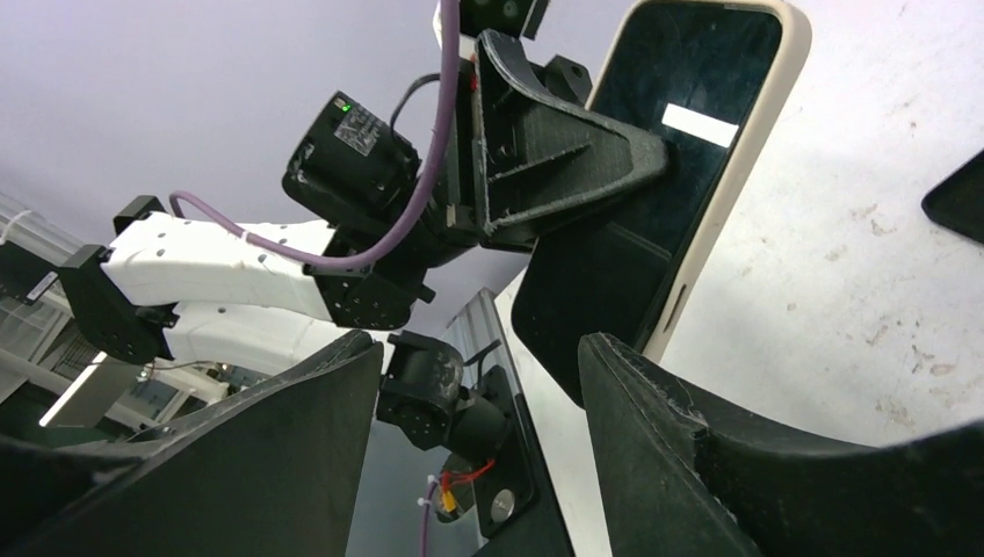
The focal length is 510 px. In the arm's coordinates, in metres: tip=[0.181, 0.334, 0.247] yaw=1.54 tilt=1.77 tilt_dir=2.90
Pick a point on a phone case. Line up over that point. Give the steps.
Phone case: at (797, 34)
Going straight down, the gripper lands: below the image
Offset right in the image ~ 0.120 m
Offset up in the image ~ 0.044 m
Image right, in the arm's axes = (cos(yaw), sin(yaw)) = (cos(1.54), sin(1.54)) = (0.031, 1.000)
Image up, in the arm's axes = (-sin(yaw), cos(yaw)) = (-1.000, 0.031)
Move = offset right * image right + offset up * image up = 0.120 * (0.031, 1.000) + 0.044 * (-1.000, 0.031) = (-0.040, 0.121) m
Goal = tip + move = (0.181, 0.334) + (-0.040, 0.121) = (0.141, 0.455) m
Length of the move = sqrt((-0.040)**2 + 0.121**2) = 0.127 m
Lined up before the move (within 0.02 m)? 0.127 >= 0.02, so no
